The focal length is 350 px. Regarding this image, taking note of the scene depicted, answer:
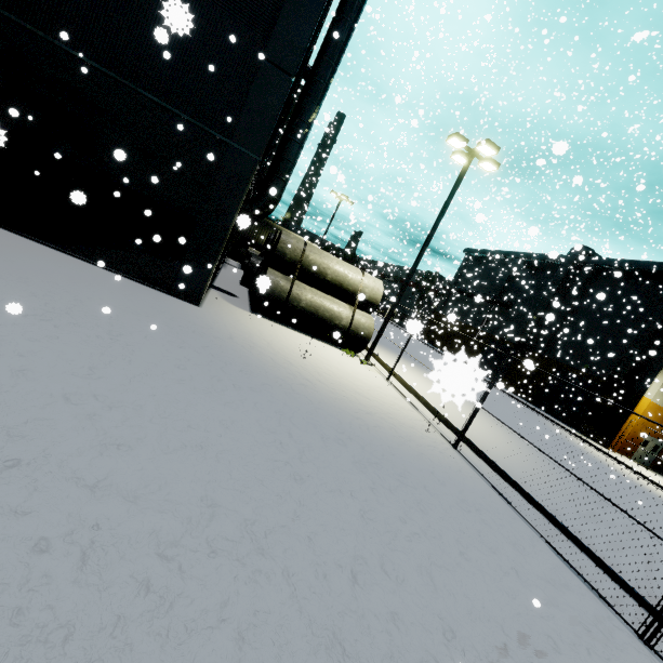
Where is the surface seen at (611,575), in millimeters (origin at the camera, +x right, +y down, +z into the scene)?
(5438, 4756, 6687)

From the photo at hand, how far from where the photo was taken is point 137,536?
9.94 ft

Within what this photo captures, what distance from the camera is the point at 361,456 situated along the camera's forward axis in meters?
6.60

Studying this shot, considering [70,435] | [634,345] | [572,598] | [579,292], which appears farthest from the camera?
[579,292]

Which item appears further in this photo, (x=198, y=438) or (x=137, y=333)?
(x=137, y=333)

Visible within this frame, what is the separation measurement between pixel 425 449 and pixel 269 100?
1087 centimetres

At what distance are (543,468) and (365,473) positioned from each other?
9.07 meters

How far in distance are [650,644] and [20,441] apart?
889 centimetres

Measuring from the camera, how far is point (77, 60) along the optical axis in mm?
9289

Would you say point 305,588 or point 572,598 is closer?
point 305,588

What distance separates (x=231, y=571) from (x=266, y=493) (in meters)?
1.22

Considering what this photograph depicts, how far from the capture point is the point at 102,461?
11.9ft

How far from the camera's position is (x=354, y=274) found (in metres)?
16.4

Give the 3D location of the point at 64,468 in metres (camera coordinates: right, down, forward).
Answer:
(-2.60, 1.34, 3.33)

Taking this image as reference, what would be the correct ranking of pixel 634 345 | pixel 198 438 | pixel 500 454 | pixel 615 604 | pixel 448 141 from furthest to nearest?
pixel 634 345, pixel 448 141, pixel 500 454, pixel 615 604, pixel 198 438

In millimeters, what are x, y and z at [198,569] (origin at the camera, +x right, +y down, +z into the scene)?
(-1176, 2109, 3019)

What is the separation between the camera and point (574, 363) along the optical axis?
33042mm

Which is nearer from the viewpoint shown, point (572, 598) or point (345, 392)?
point (572, 598)

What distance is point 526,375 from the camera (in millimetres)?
36559

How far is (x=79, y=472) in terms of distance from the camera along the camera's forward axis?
3.38 metres

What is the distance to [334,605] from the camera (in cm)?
332

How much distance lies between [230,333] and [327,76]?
1182 centimetres

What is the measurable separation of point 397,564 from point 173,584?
8.84ft
